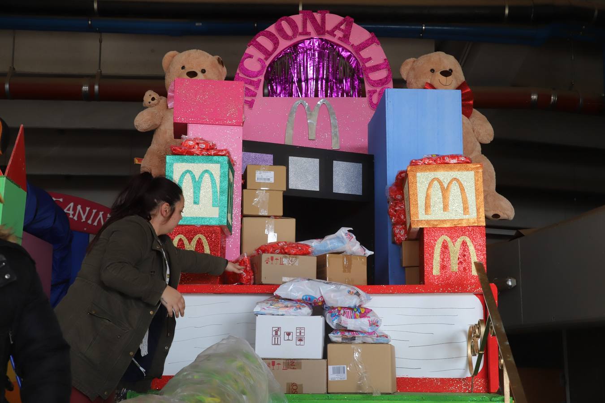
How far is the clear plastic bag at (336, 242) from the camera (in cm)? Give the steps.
Opposite edges: (299, 243), (372, 253)
True size ≈ 35.0 cm
Size in pixels = √((372 - 299)² + (253 - 243)²) = 74 px
Focal length ≈ 660 px
Distance = focal length × true size / size in pixels = 660 × 35.0 / 74 = 312.2 cm
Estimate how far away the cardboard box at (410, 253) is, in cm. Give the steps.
Opposite edges: (410, 240), (410, 267)
True size ≈ 13.4 cm
Size in pixels = 267 - 240 = 27 px
Distance = focal length × true size / size in pixels = 660 × 13.4 / 27 = 327.6 cm
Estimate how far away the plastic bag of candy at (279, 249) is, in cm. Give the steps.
Opposite edges: (256, 248), (312, 250)
True size ≈ 26.4 cm
Size in pixels = √((312 - 256)² + (250 - 248)²) = 56 px
Distance = focal length × true size / size in pixels = 660 × 26.4 / 56 = 311.1 cm
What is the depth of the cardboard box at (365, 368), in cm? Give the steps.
Opposite edges: (327, 369), (396, 369)
True size ≈ 26.5 cm
Size in pixels = 396 - 327 = 69 px
Distance = focal length × true size / size in pixels = 660 × 26.5 / 69 = 253.5 cm
